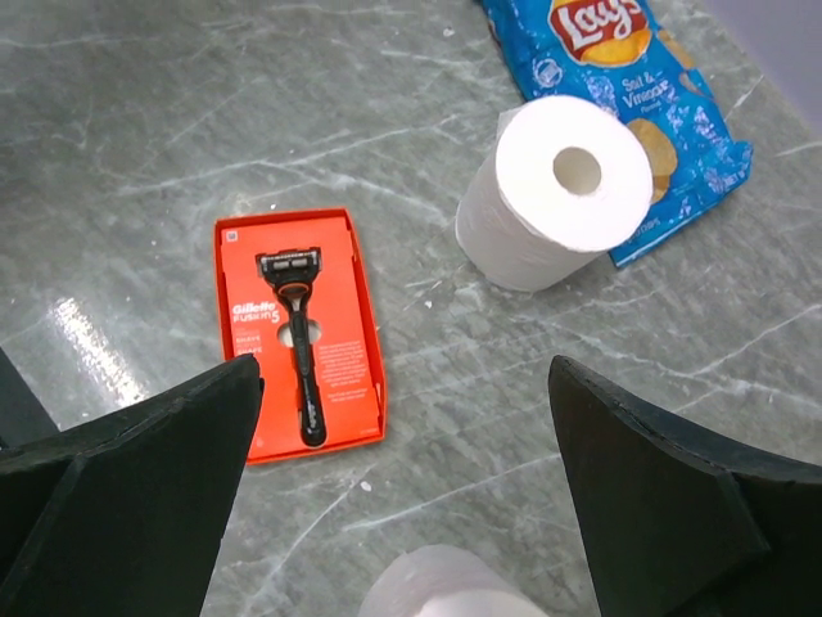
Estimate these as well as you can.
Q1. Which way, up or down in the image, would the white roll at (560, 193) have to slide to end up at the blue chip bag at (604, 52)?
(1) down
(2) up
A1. (2)

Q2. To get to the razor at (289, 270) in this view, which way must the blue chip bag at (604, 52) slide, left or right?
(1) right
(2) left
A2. (2)

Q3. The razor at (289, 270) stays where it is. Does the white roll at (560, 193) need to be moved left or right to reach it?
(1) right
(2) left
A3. (2)

